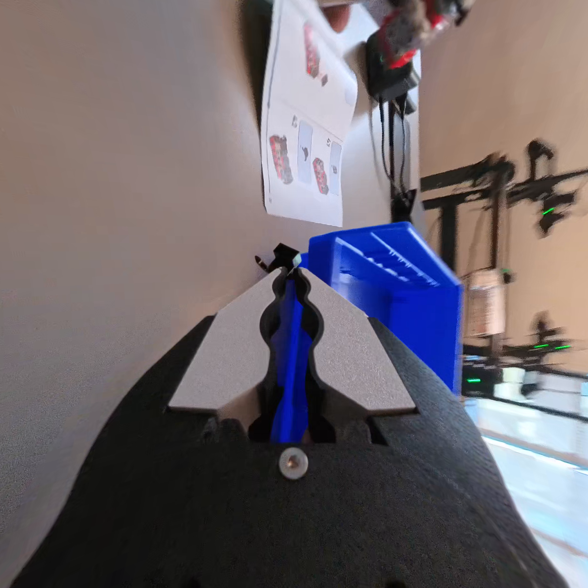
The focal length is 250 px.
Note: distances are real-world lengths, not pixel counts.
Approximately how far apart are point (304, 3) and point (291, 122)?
116 millimetres

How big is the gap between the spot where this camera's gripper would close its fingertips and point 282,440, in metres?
0.151

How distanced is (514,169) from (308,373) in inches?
65.53

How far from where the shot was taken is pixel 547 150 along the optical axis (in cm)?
130.8

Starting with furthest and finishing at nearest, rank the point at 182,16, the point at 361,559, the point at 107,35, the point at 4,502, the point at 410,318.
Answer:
the point at 410,318 → the point at 182,16 → the point at 107,35 → the point at 4,502 → the point at 361,559

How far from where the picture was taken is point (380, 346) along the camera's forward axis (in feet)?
0.277

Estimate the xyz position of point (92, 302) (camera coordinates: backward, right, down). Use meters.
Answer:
(-0.126, -0.102, 0.004)

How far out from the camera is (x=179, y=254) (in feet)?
0.518

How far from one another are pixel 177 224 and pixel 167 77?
90 mm

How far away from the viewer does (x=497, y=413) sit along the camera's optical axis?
227.0 cm

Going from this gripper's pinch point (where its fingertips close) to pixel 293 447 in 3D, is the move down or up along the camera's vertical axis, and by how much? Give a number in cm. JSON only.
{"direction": "down", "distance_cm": 4.8}

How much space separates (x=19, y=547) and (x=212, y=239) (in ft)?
0.575

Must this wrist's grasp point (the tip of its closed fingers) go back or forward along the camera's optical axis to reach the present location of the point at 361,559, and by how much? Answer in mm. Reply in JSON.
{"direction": "back", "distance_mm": 114}

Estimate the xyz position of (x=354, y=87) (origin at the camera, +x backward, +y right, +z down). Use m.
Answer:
(-0.271, 0.066, -0.226)

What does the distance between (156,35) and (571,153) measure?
2.742 metres

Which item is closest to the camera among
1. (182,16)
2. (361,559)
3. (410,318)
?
(361,559)

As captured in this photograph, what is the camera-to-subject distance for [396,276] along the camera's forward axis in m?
0.308

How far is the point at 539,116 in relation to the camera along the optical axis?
183.0cm

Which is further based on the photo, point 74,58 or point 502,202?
point 502,202

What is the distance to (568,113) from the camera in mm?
1737

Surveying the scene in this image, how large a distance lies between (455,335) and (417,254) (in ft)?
0.714

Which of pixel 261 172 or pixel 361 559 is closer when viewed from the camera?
pixel 361 559

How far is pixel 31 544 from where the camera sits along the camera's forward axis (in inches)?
4.34

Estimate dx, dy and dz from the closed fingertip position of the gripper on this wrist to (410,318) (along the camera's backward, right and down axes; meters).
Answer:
(-0.261, 0.197, 0.055)

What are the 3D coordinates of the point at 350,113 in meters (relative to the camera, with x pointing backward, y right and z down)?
(-0.278, 0.063, -0.204)

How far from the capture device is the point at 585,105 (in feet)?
5.525

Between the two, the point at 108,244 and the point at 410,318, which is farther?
the point at 410,318
